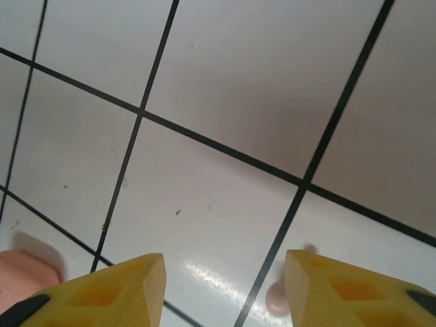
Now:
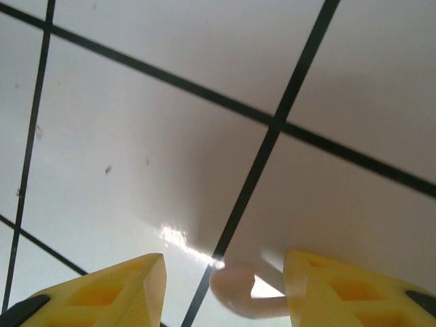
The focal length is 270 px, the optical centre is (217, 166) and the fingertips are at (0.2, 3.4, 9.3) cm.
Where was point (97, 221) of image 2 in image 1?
[165, 250]
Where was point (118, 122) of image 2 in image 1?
[188, 179]
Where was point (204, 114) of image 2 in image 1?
[253, 176]
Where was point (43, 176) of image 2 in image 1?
[124, 215]
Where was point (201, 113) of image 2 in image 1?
[252, 176]
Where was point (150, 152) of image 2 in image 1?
[212, 200]
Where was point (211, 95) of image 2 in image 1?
[259, 163]
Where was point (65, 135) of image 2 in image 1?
[146, 185]
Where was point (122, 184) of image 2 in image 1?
[188, 223]
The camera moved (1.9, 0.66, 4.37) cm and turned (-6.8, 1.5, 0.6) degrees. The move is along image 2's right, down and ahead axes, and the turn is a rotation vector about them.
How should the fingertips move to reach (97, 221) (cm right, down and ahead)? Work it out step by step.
Same point in image 1: (165, 250)
Lens distortion: small
Corrected for the turn = (165, 250) rotated by (6.8, -1.5, -0.6) degrees = (160, 217)
Parallax in x = 160 − 97 = 63 px
Pixels from centre = 160 − 217 = -57 px
Depth = (focal length × move right − pixels from centre × move ahead) / parallax = (270 × 1.9 − (-57) × 4.37) / 63 = (513 − (-249.09)) / 63 = 762.09 / 63 = 12.1 cm
Right of the camera = (x − centre x) × depth / focal length = (97 − 217) × 12.1 / 270 = -5.4 cm
Down from the camera = (y − centre y) × depth / focal length = (221 − 166) × 12.1 / 270 = 2.5 cm
From the fingertips = (right, down, depth) − fingertips = (-5.4, 2.5, 12.1) − (0.2, 3.4, 9.3) = (-5.6, -0.9, 2.8) cm
Between the fingers? no
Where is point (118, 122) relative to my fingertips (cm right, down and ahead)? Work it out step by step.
Same point in image 1: (188, 179)
Lens distortion: small
Corrected for the turn = (188, 179) rotated by (6.8, -1.5, -0.6) degrees = (181, 147)
Parallax in x = 181 − 118 = 63 px
Pixels from centre = 181 − 217 = -36 px
Depth = (focal length × move right − pixels from centre × move ahead) / parallax = (270 × 1.9 − (-36) × 4.37) / 63 = (513 − (-157.32)) / 63 = 670.32 / 63 = 10.6 cm
Right of the camera = (x − centre x) × depth / focal length = (118 − 217) × 10.6 / 270 = -3.9 cm
Down from the camera = (y − centre y) × depth / focal length = (122 − 166) × 10.6 / 270 = -1.7 cm
From the fingertips = (right, down, depth) − fingertips = (-3.9, -1.7, 10.6) − (0.2, 3.4, 9.3) = (-4.1, -5.1, 1.3) cm
Between the fingers? no
